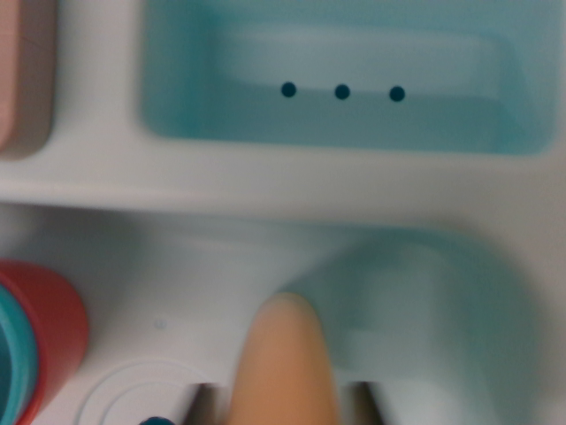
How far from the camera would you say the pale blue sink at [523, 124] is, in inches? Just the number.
5.4
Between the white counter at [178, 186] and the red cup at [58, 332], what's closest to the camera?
white counter
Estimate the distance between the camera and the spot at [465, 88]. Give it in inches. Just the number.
6.2
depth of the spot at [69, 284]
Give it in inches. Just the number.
7.3
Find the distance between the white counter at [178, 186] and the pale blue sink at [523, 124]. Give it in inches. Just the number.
3.4
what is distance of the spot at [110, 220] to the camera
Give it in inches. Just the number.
7.4
